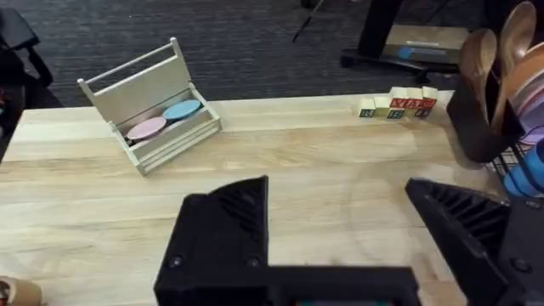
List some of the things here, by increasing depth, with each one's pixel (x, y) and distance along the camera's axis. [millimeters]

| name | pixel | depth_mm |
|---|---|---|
| wooden spoon | [478, 50] | 506 |
| wooden spoon | [517, 34] | 517 |
| blue cup | [516, 182] | 541 |
| black utensil holder | [476, 138] | 547 |
| wooden spoon | [525, 70] | 582 |
| wooden toolbox | [144, 94] | 612 |
| pink oval lid | [150, 127] | 612 |
| wooden alphabet block | [430, 95] | 633 |
| wooden alphabet block | [399, 95] | 634 |
| light blue oval lid | [182, 110] | 635 |
| wooden alphabet block | [415, 100] | 635 |
| wooden alphabet block | [365, 107] | 657 |
| wooden alphabet block | [382, 104] | 658 |
| wooden alphabet block | [396, 113] | 666 |
| wooden alphabet block | [419, 112] | 666 |

